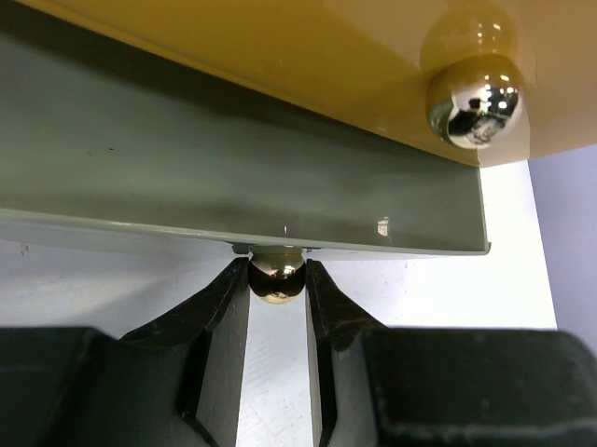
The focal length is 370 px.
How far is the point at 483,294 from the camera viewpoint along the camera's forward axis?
393 mm

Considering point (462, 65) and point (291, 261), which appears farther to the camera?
point (291, 261)

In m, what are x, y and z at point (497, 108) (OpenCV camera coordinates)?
(0.047, -0.027, 0.082)

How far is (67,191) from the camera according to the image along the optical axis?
0.091 meters

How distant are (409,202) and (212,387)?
11.5 centimetres

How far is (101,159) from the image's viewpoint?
97 millimetres

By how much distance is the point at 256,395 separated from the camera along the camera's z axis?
19.9 cm

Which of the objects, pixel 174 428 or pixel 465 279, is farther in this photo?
pixel 465 279

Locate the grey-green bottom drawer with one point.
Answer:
[234,177]

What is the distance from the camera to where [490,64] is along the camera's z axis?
8.3 cm

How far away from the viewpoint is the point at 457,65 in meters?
0.086

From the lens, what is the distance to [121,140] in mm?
100

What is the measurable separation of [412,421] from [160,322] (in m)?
0.067

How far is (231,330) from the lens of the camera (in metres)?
0.098

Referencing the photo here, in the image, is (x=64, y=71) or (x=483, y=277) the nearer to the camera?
(x=64, y=71)

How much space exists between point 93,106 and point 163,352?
0.076 metres

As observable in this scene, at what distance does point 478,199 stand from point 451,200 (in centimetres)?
2.0

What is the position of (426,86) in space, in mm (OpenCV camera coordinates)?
(36, -38, 97)
